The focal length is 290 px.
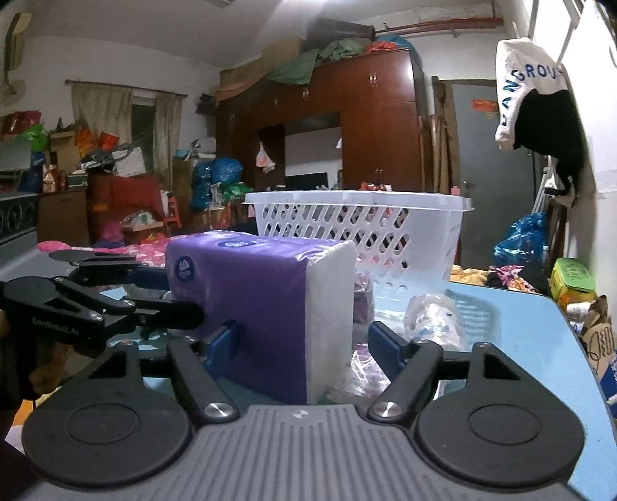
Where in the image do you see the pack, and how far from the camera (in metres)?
(266, 308), 0.145 metres

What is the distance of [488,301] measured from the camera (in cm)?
31.4

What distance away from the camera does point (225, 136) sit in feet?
11.646

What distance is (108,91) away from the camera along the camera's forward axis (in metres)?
2.572

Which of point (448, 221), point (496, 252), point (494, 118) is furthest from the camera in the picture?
point (494, 118)

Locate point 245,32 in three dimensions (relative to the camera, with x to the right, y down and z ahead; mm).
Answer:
(-805, -2978, 2898)

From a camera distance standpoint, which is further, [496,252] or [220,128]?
[220,128]

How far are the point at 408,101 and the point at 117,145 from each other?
10.351 feet

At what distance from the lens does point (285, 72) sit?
2.784m

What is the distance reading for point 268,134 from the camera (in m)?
3.369

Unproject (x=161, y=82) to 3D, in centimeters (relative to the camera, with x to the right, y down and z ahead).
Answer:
(-202.9, -246.3, 313.5)

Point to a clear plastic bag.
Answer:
[432, 316]

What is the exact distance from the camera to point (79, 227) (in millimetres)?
2273

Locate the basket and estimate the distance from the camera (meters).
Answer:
(370, 238), 0.287 meters

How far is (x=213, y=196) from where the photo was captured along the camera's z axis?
324.9 centimetres

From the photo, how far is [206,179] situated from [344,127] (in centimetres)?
177.7

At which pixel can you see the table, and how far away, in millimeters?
(540,347), 197 millimeters

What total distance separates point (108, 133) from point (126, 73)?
99.5 cm

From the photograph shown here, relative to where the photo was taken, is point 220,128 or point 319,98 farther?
point 220,128

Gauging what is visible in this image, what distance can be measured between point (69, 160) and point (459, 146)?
3.902m

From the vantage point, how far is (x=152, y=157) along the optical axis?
327.7 cm
